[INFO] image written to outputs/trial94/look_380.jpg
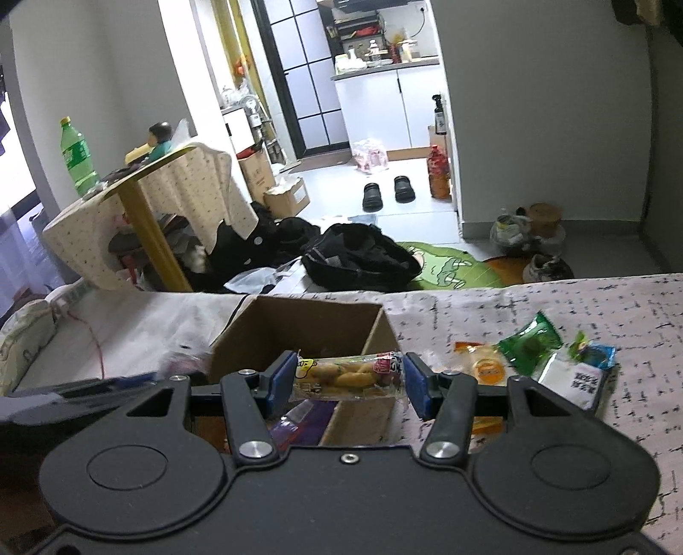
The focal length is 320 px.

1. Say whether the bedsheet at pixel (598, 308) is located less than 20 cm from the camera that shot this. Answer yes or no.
no
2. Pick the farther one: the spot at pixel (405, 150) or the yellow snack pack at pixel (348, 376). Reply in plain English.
The farther one is the spot at pixel (405, 150).
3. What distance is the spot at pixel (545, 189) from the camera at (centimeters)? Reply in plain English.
Roughly 109.3 cm from the viewpoint.
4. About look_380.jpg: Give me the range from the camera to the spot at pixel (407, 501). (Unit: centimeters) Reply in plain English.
Close to 4.3 cm.
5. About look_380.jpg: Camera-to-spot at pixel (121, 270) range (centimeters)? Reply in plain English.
122.4 cm.
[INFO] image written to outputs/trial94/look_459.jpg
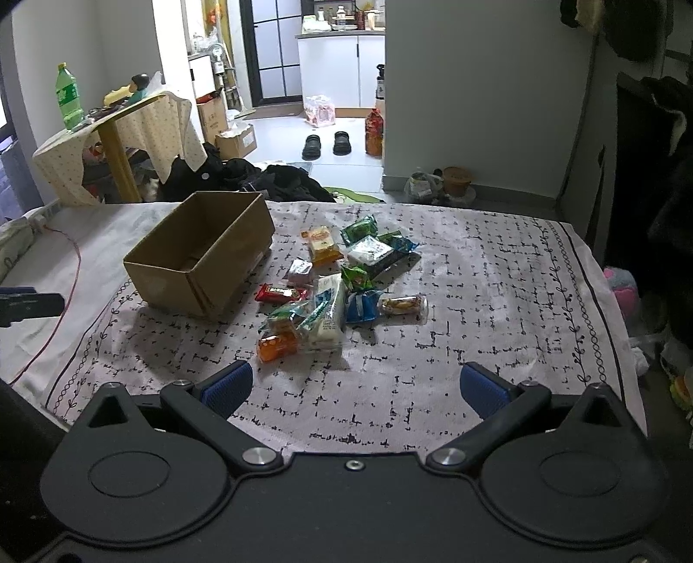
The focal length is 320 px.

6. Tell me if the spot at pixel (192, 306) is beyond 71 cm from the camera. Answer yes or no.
no
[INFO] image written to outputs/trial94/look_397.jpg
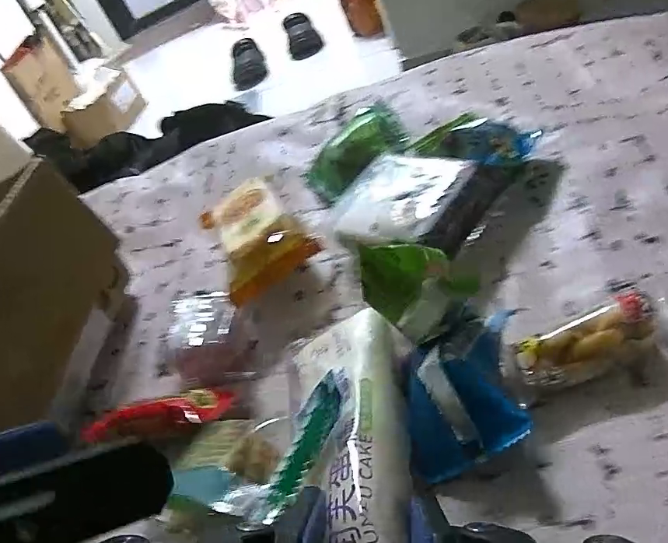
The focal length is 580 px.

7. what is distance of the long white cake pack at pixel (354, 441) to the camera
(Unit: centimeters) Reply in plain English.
Looks like 13.2 cm.
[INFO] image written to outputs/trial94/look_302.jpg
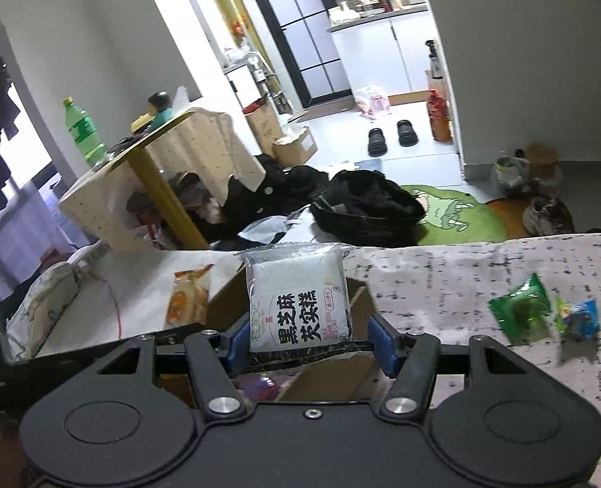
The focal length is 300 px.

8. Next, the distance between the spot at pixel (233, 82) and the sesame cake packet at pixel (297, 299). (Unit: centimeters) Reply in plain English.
Approximately 268.9 cm.
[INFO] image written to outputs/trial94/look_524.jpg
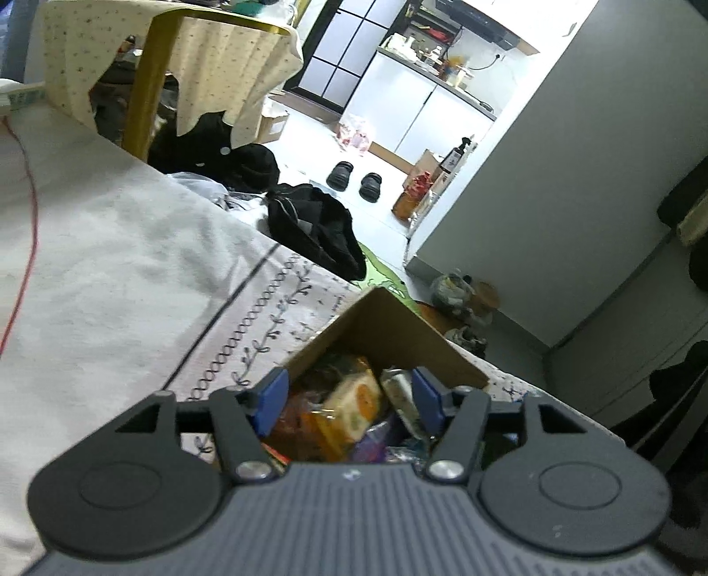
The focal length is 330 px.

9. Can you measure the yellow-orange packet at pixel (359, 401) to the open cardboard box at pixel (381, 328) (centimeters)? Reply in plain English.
Best guess: 8.9 cm.
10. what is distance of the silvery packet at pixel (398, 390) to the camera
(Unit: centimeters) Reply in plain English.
Somewhere near 28.1 cm.
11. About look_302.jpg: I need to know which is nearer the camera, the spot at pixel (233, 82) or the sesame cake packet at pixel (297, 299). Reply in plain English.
It looks like the sesame cake packet at pixel (297, 299) is nearer.
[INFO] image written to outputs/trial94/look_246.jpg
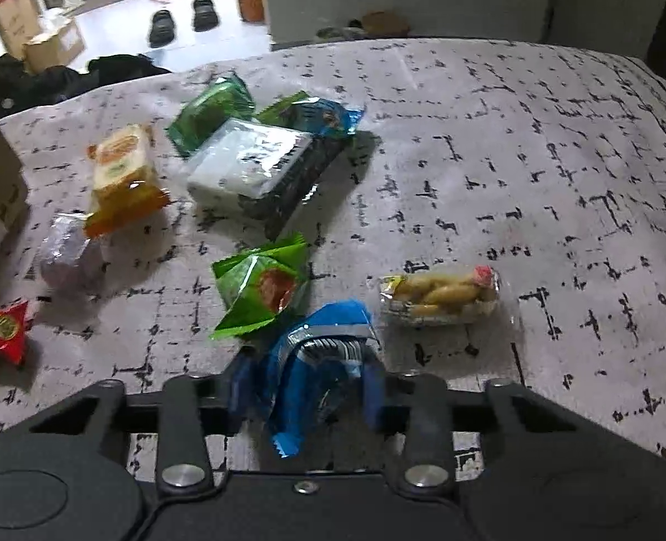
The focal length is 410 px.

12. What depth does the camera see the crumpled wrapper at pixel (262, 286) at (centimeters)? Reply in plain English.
Maybe 15.4 cm.
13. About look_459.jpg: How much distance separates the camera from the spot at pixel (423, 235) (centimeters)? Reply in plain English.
53.8 cm from the camera.
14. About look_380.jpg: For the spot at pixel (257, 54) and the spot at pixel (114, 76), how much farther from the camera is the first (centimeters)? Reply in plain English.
I'd say 128.7 cm.
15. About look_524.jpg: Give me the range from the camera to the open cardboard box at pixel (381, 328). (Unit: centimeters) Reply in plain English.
Its depth is about 32.3 cm.
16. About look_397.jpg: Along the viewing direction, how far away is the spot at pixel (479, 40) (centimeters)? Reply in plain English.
Estimated at 110.5 cm.
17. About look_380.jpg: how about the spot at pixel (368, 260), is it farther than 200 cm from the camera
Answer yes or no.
no
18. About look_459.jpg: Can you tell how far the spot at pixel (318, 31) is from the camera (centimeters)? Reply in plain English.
About 194.9 cm from the camera.
